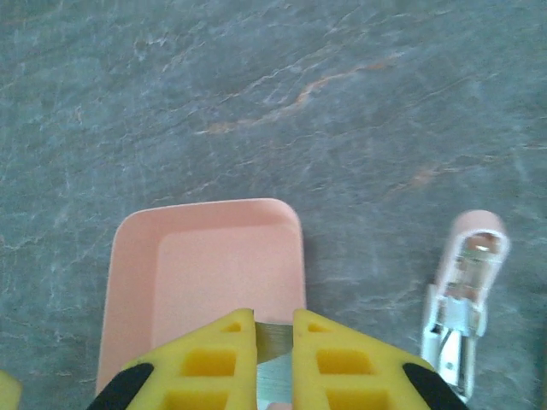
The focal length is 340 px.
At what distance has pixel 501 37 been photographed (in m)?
0.247

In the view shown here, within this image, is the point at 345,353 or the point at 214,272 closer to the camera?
the point at 345,353

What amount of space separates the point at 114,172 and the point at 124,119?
5.4cm

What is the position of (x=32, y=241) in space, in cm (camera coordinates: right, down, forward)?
(-22.2, 3.6, 30.0)

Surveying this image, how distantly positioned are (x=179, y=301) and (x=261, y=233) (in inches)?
3.17

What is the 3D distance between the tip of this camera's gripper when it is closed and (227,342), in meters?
0.024

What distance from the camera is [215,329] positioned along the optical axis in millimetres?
79

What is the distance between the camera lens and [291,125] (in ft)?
0.883

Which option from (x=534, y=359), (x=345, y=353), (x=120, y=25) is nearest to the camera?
(x=345, y=353)

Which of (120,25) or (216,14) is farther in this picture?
(120,25)

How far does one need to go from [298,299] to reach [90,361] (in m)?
0.171

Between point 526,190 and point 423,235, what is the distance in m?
0.071

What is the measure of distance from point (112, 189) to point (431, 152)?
26.3 cm

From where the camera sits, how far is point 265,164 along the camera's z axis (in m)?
0.265

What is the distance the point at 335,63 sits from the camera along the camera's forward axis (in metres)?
0.275

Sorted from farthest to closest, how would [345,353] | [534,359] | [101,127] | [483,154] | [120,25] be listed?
[120,25] → [101,127] → [483,154] → [534,359] → [345,353]

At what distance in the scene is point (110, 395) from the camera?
5.4 centimetres

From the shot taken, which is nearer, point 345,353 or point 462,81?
point 345,353

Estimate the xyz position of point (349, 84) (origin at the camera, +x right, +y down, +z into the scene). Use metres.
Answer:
(0.058, -0.094, 0.266)

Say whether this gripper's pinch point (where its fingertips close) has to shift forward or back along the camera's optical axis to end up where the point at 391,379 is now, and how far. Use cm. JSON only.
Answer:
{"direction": "back", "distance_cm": 3.5}

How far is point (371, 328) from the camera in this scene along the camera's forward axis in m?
0.215

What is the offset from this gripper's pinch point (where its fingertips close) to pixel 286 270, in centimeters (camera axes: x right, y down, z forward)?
(0.7, 1.3, 14.4)

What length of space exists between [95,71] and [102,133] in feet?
0.253

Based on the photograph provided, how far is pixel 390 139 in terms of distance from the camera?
246 millimetres

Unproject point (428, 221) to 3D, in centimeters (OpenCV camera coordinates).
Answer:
(10.2, 1.3, 22.5)

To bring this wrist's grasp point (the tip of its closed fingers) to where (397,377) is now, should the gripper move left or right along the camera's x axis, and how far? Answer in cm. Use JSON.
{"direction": "right", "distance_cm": 2.1}

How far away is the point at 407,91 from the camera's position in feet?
0.831
